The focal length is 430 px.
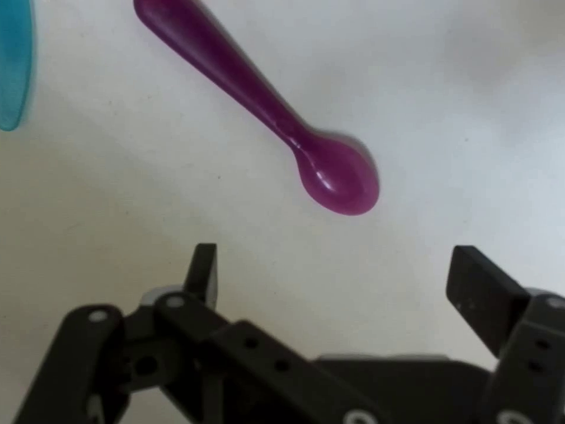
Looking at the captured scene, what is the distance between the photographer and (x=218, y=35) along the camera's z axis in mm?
197

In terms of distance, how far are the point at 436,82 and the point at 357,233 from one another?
0.292 feet

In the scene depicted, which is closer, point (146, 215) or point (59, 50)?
point (59, 50)

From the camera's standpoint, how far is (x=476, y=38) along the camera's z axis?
8.22 inches

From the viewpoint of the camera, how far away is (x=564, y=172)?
24.2cm

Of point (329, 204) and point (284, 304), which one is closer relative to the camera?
point (329, 204)

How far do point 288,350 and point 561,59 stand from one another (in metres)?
0.207

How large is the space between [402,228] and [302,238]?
5.7cm

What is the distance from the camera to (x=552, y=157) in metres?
0.238

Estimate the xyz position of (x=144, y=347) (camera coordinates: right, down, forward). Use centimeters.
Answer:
(-3.6, 3.5, 10.9)

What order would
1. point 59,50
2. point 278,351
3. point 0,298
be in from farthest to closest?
point 0,298
point 59,50
point 278,351

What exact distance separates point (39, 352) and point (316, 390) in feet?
0.843

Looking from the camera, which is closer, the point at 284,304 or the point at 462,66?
the point at 462,66

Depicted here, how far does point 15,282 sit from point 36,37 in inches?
5.54

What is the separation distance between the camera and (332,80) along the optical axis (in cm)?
21.3

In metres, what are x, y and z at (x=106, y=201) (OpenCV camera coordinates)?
(-0.097, -0.006, 0.231)

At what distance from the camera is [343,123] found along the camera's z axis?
0.223 m

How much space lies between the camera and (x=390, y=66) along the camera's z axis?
0.696 ft

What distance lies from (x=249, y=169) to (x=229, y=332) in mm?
145

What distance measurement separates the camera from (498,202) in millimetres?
249

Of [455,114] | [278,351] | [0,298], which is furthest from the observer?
[0,298]

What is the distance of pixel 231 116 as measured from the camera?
21.7cm

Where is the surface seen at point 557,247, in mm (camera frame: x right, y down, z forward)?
(158, 21, 263)
